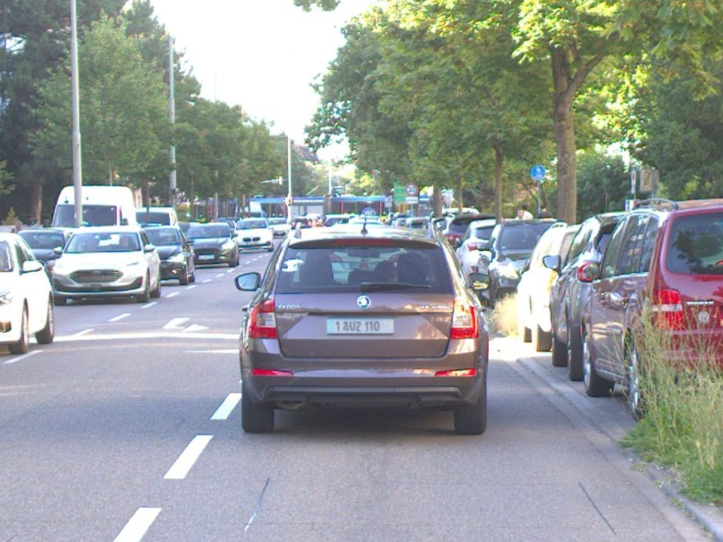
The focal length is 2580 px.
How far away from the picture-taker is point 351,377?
16.8m

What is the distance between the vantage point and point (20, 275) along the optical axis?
30.9 metres

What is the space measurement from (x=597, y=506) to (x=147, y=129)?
65.9 m

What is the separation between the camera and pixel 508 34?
111ft

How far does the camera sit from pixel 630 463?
53.9 ft

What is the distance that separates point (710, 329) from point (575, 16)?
1385 centimetres

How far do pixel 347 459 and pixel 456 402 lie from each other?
0.90 metres

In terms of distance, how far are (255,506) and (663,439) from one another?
13.6 ft

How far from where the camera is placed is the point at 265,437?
699 inches

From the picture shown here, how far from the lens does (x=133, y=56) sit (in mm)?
78007

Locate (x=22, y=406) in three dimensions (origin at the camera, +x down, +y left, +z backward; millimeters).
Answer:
(1087, 2726, -20795)

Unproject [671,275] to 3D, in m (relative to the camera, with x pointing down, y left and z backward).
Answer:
(0.04, -2.26, -18.87)

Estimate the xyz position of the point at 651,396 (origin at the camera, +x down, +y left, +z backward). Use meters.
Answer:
(0.92, -2.16, -19.18)

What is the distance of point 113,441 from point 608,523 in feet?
17.1

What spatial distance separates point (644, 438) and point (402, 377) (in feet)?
5.83

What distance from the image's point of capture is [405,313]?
16843 mm

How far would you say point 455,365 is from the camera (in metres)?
16.9

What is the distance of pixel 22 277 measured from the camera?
3092 centimetres
